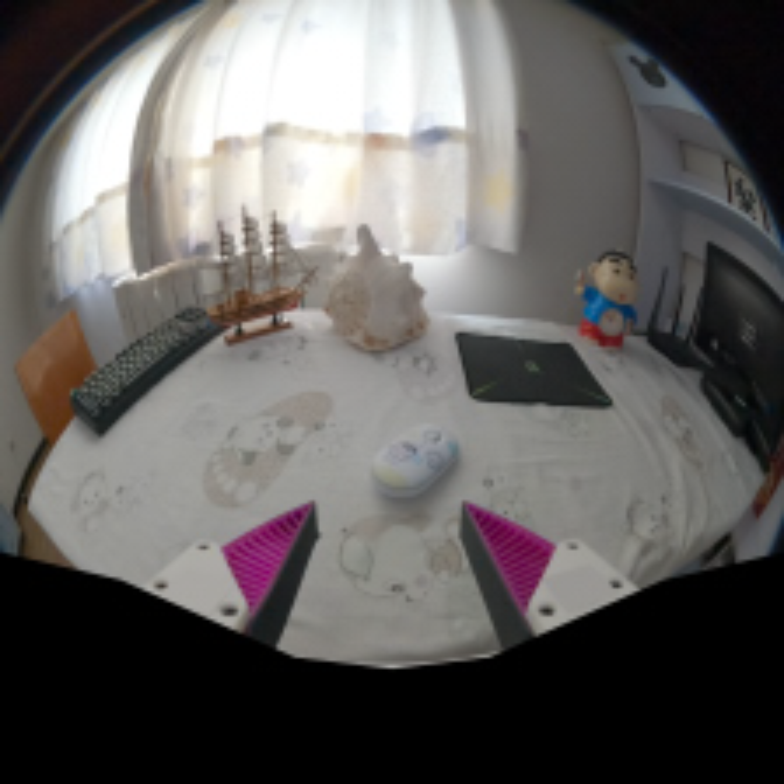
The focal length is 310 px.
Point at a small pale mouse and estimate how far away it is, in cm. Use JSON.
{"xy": [411, 463], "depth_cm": 27.5}
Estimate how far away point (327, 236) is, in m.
0.740
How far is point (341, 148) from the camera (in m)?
0.596
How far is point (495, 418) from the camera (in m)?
0.368
